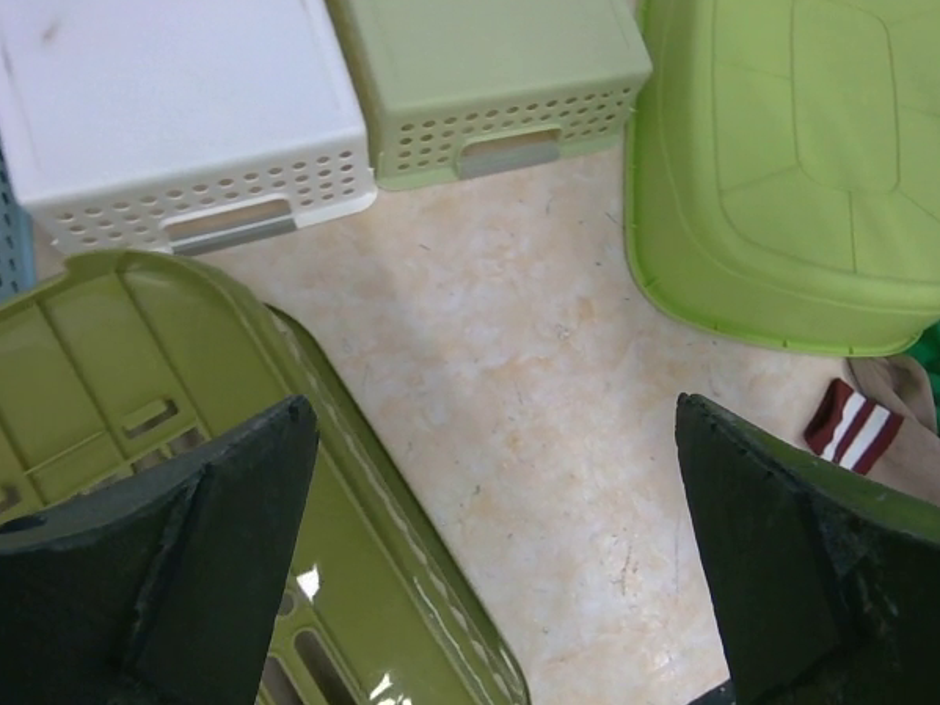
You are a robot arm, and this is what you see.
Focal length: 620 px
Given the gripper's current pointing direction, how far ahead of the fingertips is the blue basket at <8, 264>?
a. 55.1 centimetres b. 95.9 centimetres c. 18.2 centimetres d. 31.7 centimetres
c
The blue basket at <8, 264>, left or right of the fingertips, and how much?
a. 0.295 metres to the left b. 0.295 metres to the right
a
